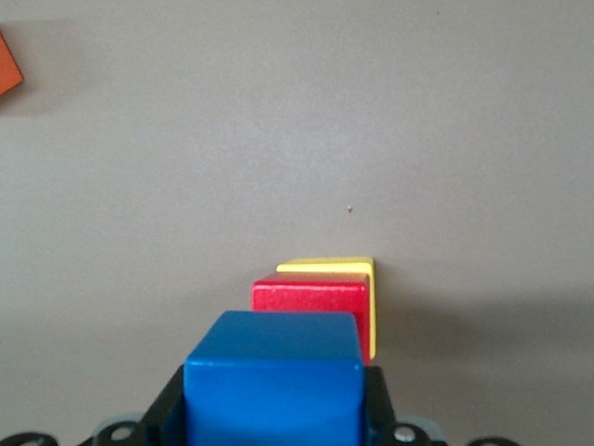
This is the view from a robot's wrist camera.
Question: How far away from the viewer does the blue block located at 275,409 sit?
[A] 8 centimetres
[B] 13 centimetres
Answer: B

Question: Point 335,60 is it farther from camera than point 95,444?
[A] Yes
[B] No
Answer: A

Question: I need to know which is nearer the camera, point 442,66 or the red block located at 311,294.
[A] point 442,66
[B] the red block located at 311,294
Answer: B

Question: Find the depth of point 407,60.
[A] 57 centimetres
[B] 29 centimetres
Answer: B

